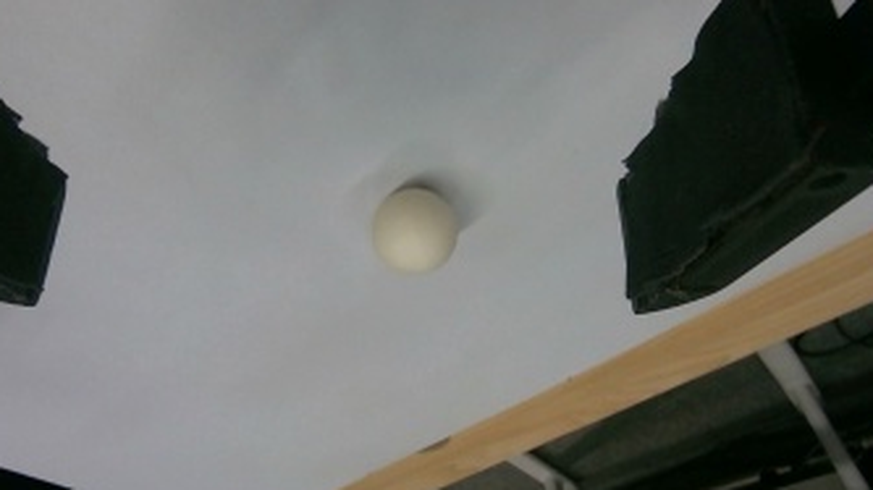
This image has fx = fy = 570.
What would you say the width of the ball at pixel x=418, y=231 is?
About 4.1 cm

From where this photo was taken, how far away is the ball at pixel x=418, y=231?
About 25.0 cm

